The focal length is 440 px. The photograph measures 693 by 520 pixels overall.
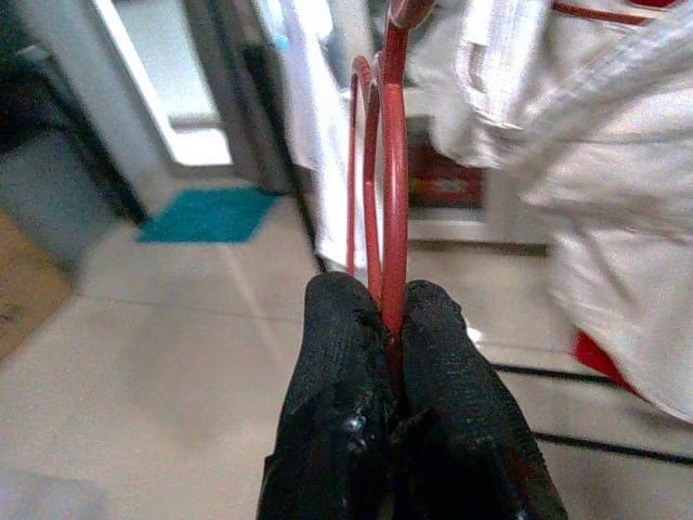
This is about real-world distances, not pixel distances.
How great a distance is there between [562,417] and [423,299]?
0.91 meters

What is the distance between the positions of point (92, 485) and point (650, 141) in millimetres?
1099

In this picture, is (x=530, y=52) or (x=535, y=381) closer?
(x=530, y=52)

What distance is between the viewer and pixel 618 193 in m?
0.42

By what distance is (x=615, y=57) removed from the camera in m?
0.34

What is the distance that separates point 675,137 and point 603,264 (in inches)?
7.85

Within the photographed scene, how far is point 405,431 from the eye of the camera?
0.06 metres

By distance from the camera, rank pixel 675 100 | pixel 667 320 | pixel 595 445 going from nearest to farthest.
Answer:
pixel 675 100 → pixel 667 320 → pixel 595 445

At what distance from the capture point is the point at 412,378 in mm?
67

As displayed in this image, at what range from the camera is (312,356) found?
0.222 ft

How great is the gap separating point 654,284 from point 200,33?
1.23 metres

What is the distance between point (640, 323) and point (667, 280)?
7.7cm

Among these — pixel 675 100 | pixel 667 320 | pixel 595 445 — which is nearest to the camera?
pixel 675 100

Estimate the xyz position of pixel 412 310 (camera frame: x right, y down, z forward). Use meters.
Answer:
(0.012, 0.010, 0.078)

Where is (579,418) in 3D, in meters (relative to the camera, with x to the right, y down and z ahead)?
(0.441, 0.307, 0.830)

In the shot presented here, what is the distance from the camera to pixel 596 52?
0.41 m

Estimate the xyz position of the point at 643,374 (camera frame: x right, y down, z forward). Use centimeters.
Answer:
(35.0, 13.9, 51.7)

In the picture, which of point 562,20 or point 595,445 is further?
point 595,445

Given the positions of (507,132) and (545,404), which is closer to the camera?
(507,132)

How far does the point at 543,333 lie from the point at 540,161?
619 millimetres

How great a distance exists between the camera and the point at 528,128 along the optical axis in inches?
16.28

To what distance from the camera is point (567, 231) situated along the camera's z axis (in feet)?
1.76

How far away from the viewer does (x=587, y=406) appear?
839 mm
